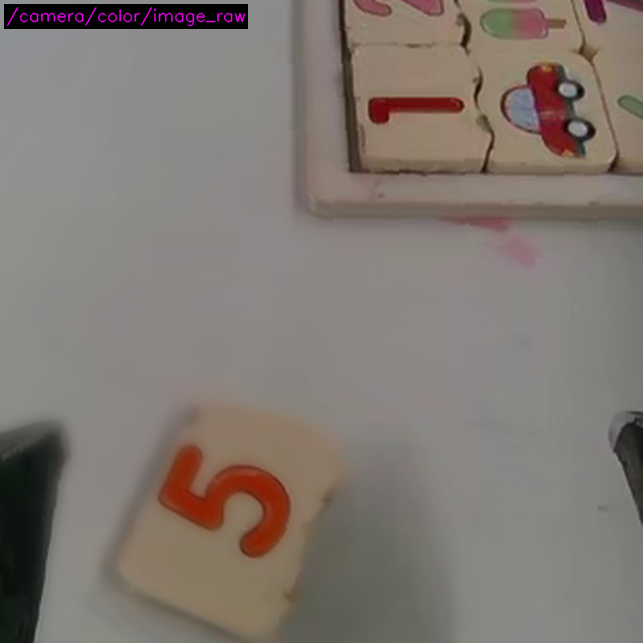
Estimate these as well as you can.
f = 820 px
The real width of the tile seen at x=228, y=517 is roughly 1.1 inches.
